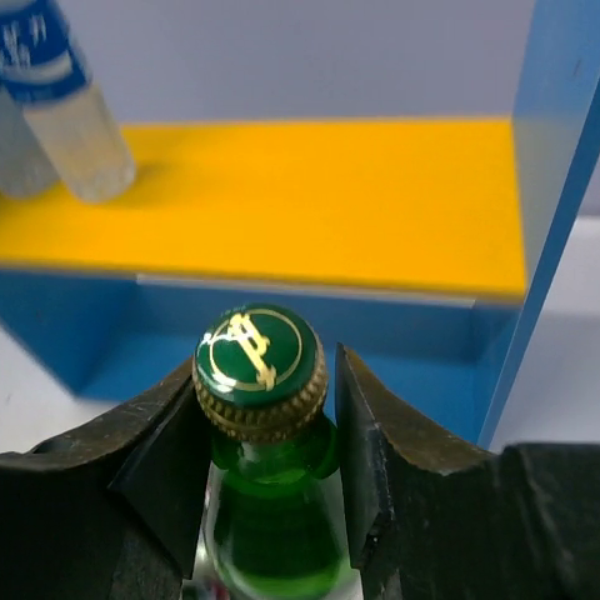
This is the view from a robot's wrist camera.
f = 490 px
What would you say the width of the green cap is (centimetres)?

2.9 cm

What's the camera depth reading for the green bottle (centimetres)?

13.1 cm

What distance separates the green cap from the camera (centimetres)?

10.5 cm

